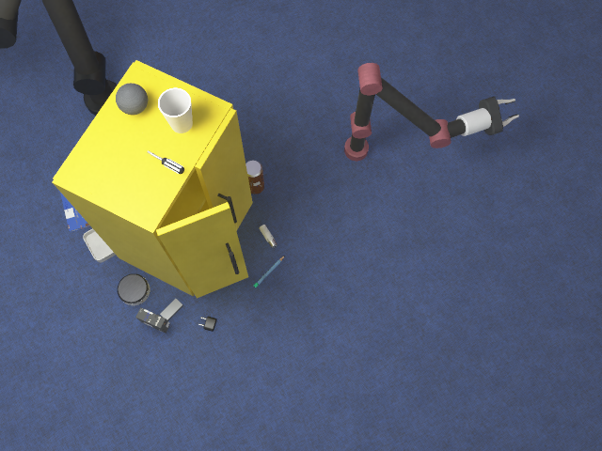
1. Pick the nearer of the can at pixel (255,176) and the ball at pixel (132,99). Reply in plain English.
Between the ball at pixel (132,99) and the can at pixel (255,176), the nearer to the camera turns out to be the ball.
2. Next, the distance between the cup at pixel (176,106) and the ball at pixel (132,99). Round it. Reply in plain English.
As the crow flies, the cup at pixel (176,106) to the ball at pixel (132,99) is 0.1 metres.
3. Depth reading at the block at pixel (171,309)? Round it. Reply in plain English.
In this image, the depth of the block at pixel (171,309) is roughly 1.8 metres.
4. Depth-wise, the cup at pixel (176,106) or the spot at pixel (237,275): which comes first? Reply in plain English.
Weighing the cup at pixel (176,106) against the spot at pixel (237,275) for camera distance, the nearer is the cup at pixel (176,106).
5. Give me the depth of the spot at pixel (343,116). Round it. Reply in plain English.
From the lens, the spot at pixel (343,116) is about 2.1 metres away.
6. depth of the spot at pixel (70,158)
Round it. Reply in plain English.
The z-distance from the camera to the spot at pixel (70,158) is 1.4 metres.
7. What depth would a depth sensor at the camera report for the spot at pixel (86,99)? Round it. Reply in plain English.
Measured from the camera, the spot at pixel (86,99) is 2.0 metres away.
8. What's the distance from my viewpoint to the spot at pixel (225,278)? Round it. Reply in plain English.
The distance between the camera and the spot at pixel (225,278) comes out to 1.8 metres.
